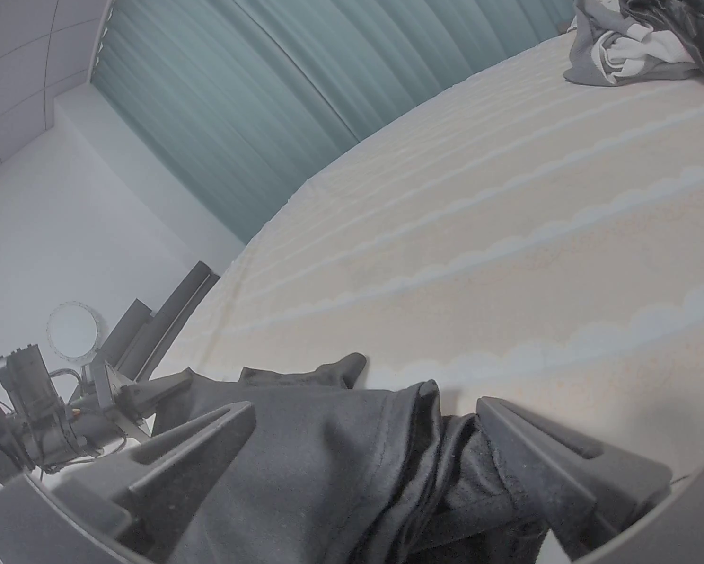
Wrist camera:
As seen in the photo, which lies farther from the camera: point [171, 276] or point [529, 121]?
point [171, 276]

What is the depth separation between point [366, 301] and point [176, 237], the farther of the two?
1.72 m

How far back from the lens is point [211, 202]?
2.12 m

I need the actual distance from point [529, 121] to point [193, 185], not the on-screen one.
2.62 m

